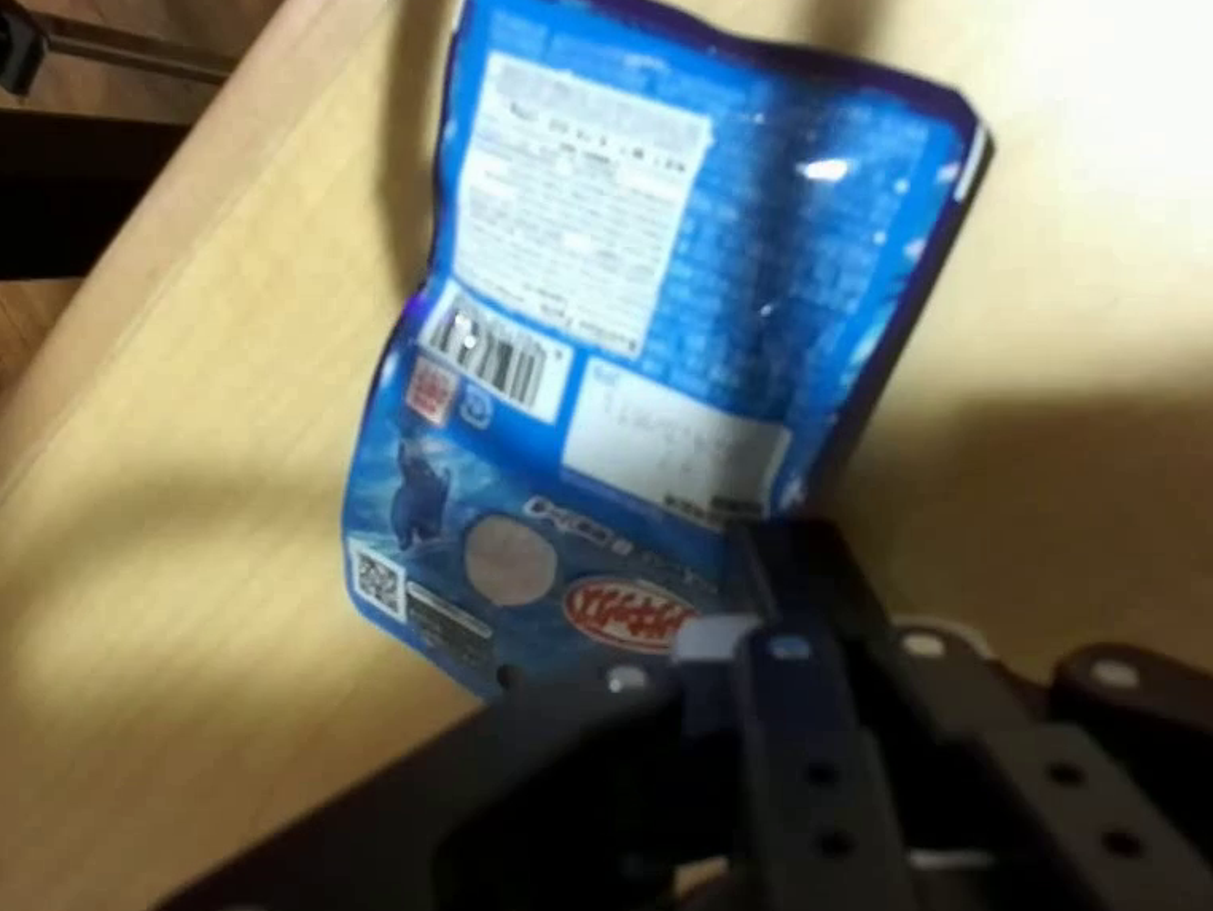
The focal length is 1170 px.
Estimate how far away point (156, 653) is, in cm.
26.9
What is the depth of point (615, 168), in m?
0.169
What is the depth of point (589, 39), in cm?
16.6
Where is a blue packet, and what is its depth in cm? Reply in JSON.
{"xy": [710, 183], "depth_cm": 16.2}
